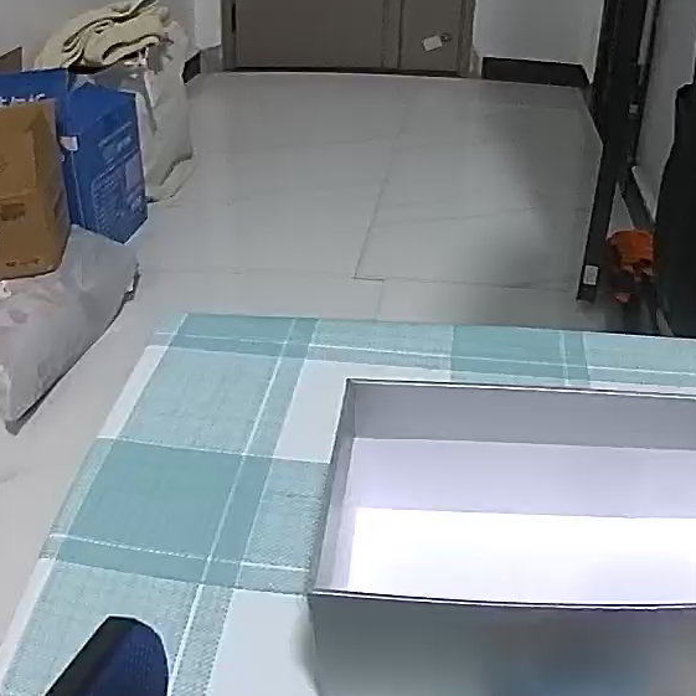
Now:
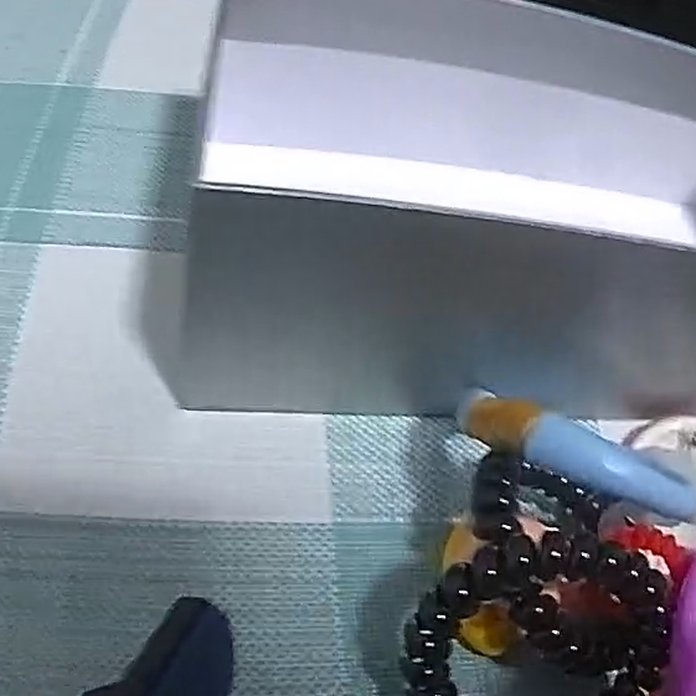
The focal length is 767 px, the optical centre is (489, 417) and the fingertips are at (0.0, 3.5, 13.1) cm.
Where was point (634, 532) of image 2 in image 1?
out of view
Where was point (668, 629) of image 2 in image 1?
out of view
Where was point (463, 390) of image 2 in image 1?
out of view
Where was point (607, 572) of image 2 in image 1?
out of view
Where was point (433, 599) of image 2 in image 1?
out of view
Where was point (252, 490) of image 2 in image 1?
out of view
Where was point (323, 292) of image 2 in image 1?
[415, 648]
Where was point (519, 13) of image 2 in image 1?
[587, 398]
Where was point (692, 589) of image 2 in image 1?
out of view
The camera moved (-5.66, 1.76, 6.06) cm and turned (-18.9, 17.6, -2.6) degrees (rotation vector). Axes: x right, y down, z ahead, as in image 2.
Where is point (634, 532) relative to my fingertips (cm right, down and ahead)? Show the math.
Same point in image 1: out of view, so can't triangulate
Depth: about 14.4 cm
Right of the camera = (x - centre x) * depth / focal length = (634 - 489) * 14.4 / 767 = 2.7 cm
Down from the camera = (y - centre y) * depth / focal length = (532 - 417) * 14.4 / 767 = 2.2 cm
From the fingertips = (right, down, depth) - fingertips = (2.7, 2.2, 14.4) - (0.0, 3.5, 13.1) = (2.7, -1.3, 1.3) cm
Between the fingers? no
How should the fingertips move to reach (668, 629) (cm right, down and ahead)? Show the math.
Same point in image 1: out of view, so can't triangulate
Depth: about 13.8 cm
Right of the camera: about 3.4 cm
Down from the camera: about 4.0 cm
From the fingertips = (right, down, depth) - fingertips = (3.4, 4.0, 13.8) - (0.0, 3.5, 13.1) = (3.4, 0.5, 0.7) cm
Between the fingers? maybe
